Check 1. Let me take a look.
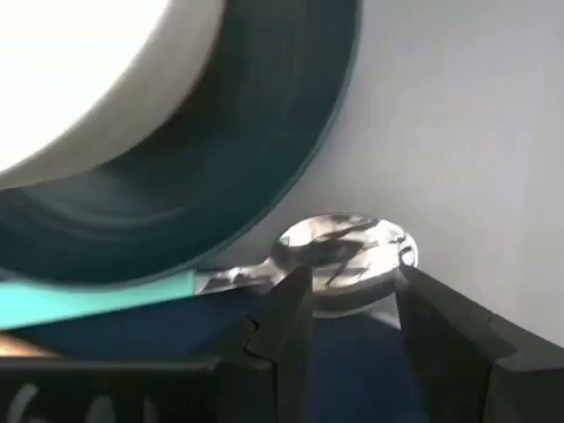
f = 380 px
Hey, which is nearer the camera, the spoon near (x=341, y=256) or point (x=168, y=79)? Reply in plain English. Out of the spoon near (x=341, y=256) and point (x=168, y=79), closest to the camera is point (x=168, y=79).
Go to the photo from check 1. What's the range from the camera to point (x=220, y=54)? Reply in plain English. The range from the camera to point (x=220, y=54) is 161 millimetres.
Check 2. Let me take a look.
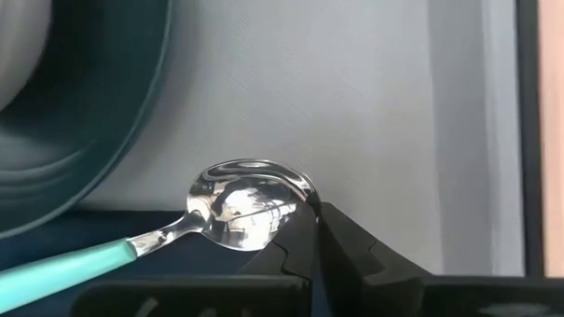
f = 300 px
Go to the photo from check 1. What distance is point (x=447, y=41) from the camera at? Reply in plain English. Point (x=447, y=41) is at a depth of 147 millimetres.
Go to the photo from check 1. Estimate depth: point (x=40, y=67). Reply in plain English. The estimated depth of point (x=40, y=67) from the camera is 89 millimetres.
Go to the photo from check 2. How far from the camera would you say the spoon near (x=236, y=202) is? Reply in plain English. The camera is separated from the spoon near (x=236, y=202) by 131 millimetres.
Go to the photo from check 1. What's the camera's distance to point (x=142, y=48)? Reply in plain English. The range from the camera to point (x=142, y=48) is 86 millimetres.
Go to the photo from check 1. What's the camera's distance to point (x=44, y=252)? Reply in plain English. The estimated depth of point (x=44, y=252) from the camera is 152 millimetres.
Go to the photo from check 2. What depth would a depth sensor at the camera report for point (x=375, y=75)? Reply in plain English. From where the picture was taken, point (x=375, y=75) is about 127 millimetres away.
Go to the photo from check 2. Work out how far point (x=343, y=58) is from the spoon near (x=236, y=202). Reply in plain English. The direct distance between point (x=343, y=58) and the spoon near (x=236, y=202) works out to 77 millimetres.
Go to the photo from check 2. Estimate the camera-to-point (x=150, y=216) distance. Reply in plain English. Looking through the camera, point (x=150, y=216) is about 138 millimetres away.
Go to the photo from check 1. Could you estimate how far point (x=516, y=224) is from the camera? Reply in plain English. The estimated depth of point (x=516, y=224) from the camera is 138 millimetres.
